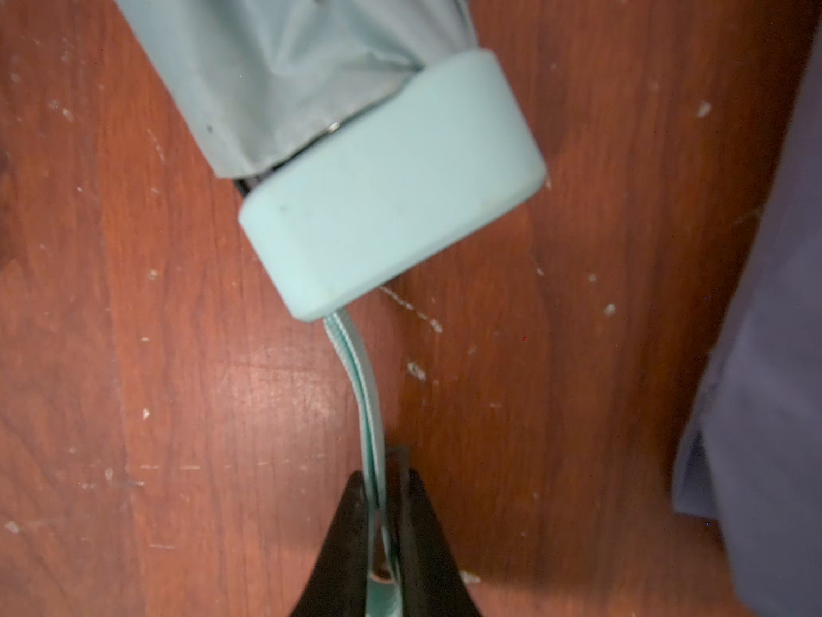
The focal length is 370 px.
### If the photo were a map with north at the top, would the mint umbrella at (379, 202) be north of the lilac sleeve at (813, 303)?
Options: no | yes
yes

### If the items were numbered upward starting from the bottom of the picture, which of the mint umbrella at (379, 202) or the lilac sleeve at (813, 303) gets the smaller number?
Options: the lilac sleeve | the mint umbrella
the lilac sleeve

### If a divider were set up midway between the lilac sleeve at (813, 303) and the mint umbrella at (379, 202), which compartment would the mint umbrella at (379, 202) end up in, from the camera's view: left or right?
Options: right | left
left

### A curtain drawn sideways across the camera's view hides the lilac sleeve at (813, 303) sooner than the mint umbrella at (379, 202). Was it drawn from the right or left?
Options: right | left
right

